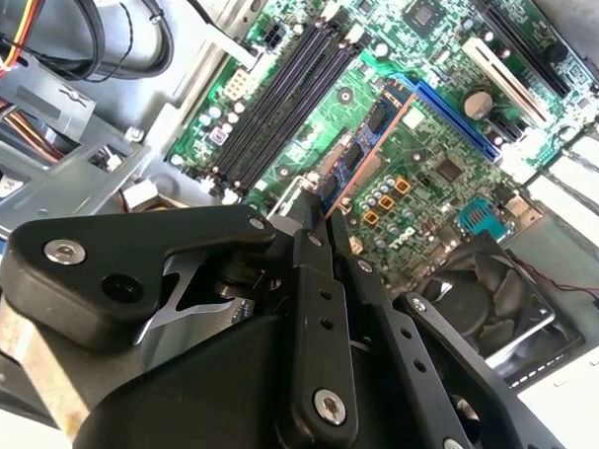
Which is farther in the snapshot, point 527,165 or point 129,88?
point 527,165

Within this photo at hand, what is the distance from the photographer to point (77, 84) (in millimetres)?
292

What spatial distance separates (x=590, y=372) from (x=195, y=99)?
0.306 metres

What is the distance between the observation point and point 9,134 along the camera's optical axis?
28.1 centimetres

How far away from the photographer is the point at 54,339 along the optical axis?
0.210 feet

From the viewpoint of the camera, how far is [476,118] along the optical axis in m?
0.290

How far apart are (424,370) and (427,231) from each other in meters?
0.281

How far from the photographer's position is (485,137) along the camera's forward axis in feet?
0.993

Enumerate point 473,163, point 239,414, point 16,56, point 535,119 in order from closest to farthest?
point 239,414, point 16,56, point 535,119, point 473,163

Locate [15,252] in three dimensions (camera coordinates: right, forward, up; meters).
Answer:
(-0.047, 0.064, -0.005)

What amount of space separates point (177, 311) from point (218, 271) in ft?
0.051

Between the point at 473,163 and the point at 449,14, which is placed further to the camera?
the point at 473,163

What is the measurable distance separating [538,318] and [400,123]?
16.4 centimetres

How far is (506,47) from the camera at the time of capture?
26.5 centimetres

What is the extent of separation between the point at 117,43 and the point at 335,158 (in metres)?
0.180

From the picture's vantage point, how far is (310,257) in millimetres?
109

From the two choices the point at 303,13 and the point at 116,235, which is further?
the point at 303,13

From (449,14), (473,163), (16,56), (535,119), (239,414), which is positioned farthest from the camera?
(473,163)

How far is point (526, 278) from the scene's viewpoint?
23.5 cm

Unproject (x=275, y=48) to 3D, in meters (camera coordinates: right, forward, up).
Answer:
(-0.016, 0.270, 0.121)

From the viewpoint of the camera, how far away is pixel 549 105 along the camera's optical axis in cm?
29.2

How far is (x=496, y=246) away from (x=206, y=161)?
225mm

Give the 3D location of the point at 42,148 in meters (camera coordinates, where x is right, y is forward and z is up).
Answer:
(-0.191, 0.289, 0.057)
